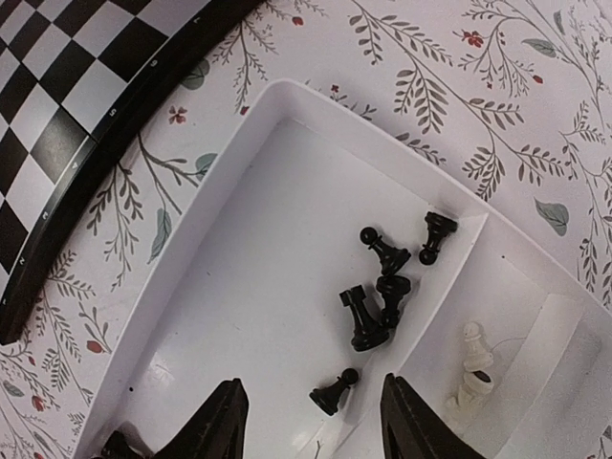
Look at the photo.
[request] Tell me the distance from the viewpoint to pixel (517, 54). Report lengths in centimeters. Return JSON.
[reply] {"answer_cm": 15.8}
[request] what depth is pixel (422, 389) at
Report lengths in centimeters. Return JSON.
[reply] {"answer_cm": 14.6}
[request] Camera-to-pixel (71, 359) range in centimeters? Return JSON.
[reply] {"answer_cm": 14.5}
[request] What is the distance between pixel (565, 141) and pixel (503, 366), measured point to point in centimeters? Return JSON.
[reply] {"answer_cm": 14.3}
[request] distance camera pixel (503, 366)
Report lengths in centimeters. Return JSON.
[reply] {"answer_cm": 14.7}
[request] Please compute the straight-line distance between pixel (517, 54) and pixel (71, 359). Report lengths in centimeters. Return JSON.
[reply] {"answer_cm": 33.0}
